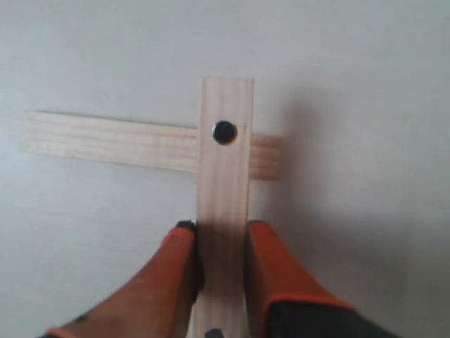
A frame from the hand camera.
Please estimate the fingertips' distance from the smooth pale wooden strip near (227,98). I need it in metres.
The gap is 0.052 metres.
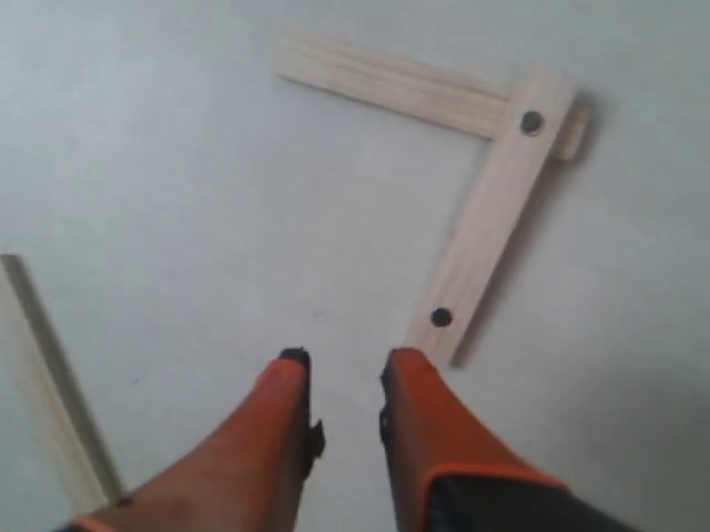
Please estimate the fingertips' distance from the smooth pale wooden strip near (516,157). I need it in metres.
The gap is 0.103 metres.
